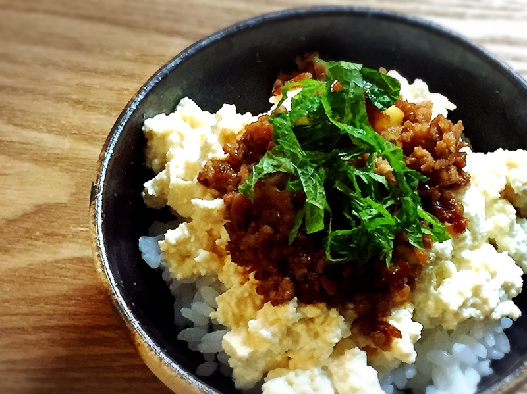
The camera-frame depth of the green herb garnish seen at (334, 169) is 0.219 m.
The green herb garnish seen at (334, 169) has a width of 0.054 m.
